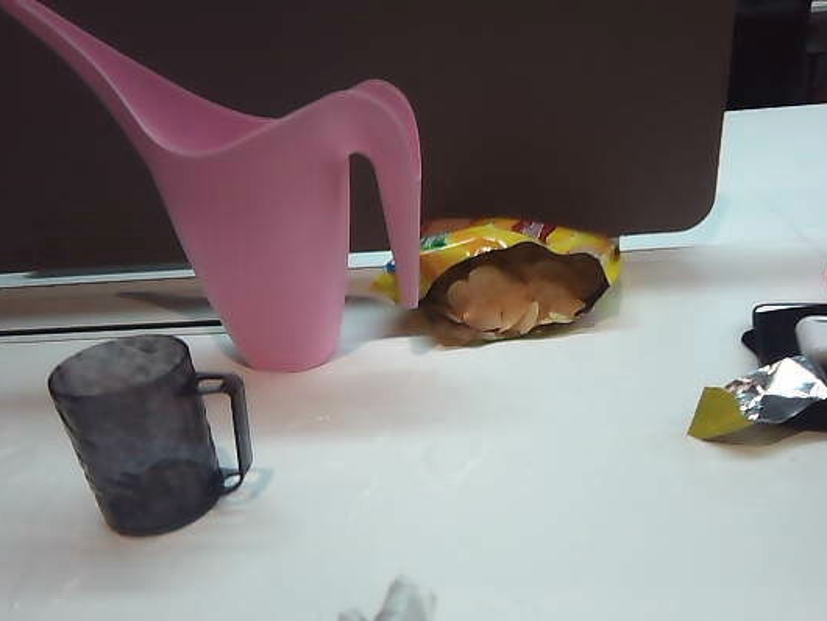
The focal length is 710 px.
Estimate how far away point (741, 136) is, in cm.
120.4
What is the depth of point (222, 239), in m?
0.524
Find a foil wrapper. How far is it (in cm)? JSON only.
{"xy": [763, 398], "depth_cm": 44.8}
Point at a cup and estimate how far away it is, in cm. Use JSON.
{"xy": [141, 436], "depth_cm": 39.3}
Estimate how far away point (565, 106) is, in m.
0.673
